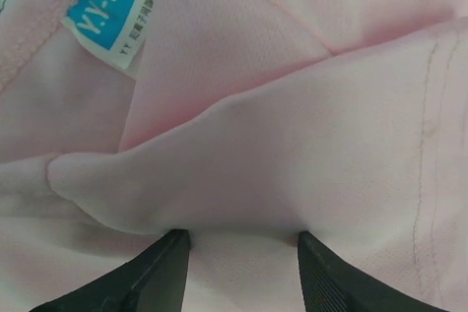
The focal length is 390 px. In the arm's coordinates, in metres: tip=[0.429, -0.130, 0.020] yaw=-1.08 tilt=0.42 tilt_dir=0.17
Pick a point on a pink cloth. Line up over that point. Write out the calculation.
Pink cloth: pixel (302, 97)
Spot straight below the gripper: (238, 233)
Offset right in the picture ~ 0.021 m
Offset up in the picture ~ 0.054 m
Picture right, in the arm's axes = (cos(yaw), sin(yaw)) = (cos(-1.08), sin(-1.08)) = (0.471, -0.882)
Picture up, in the arm's axes = (-sin(yaw), cos(yaw)) = (0.882, 0.471)
Move = offset right * picture right + offset up * picture up = 0.021 * (0.471, -0.882) + 0.054 * (0.882, 0.471) = (0.058, 0.007) m
New position = tip + move = (0.429, -0.130) + (0.058, 0.007) = (0.487, -0.123) m
Distance to move = sqrt(0.058**2 + 0.007**2) = 0.058 m
Already lined up (within 0.02 m)? 0.058 >= 0.02, so no
